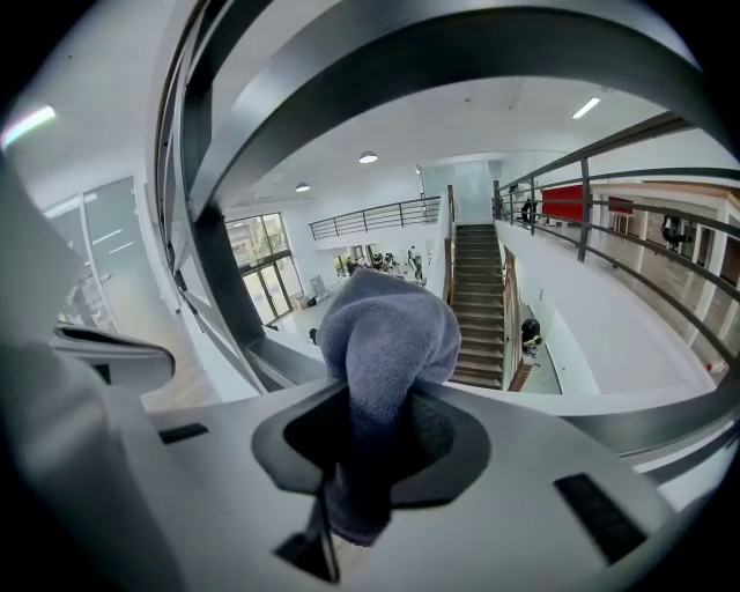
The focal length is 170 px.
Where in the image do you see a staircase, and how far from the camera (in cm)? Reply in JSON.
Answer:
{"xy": [476, 302], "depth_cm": 360.5}

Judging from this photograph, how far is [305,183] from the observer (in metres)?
6.04

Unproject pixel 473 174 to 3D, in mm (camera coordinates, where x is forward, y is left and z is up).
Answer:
(5264, -3766, 4340)

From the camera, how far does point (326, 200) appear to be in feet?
23.36

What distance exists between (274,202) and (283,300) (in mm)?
4114

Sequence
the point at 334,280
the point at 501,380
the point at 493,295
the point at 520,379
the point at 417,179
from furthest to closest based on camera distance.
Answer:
the point at 334,280
the point at 417,179
the point at 493,295
the point at 501,380
the point at 520,379

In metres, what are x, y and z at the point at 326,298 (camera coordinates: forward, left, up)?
(8.571, 2.302, -0.437)

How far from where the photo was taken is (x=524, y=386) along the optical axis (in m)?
1.93

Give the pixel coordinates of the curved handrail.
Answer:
(463,58)

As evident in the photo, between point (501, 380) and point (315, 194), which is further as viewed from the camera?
point (315, 194)

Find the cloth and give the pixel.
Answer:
(387, 337)

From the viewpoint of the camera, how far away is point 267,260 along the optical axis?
659.6 cm

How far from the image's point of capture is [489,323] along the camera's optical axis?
10.710 feet

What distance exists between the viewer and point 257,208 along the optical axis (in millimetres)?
5600

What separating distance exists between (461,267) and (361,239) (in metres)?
4.15

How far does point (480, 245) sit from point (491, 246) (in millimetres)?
317

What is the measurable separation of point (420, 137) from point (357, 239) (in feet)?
14.26

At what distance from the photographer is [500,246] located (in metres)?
4.01

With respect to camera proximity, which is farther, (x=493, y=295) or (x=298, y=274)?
(x=298, y=274)

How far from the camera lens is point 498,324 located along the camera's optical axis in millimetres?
3161
